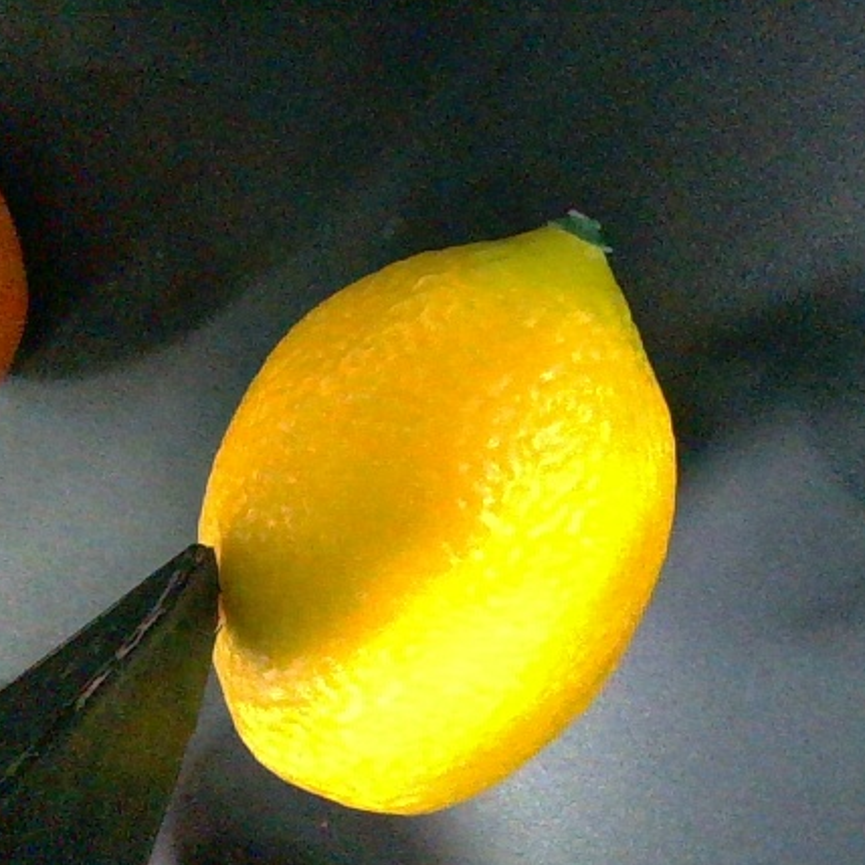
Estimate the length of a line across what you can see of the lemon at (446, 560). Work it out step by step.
Physical span ≈ 6.5 cm
Edge pixels: (381, 271), (496, 782)
Span in pixels = sqrt((496 - 381)^2 + (782 - 271)^2) = 524 px
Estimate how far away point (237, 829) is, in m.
0.20
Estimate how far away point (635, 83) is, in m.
0.13
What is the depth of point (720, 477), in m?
0.14
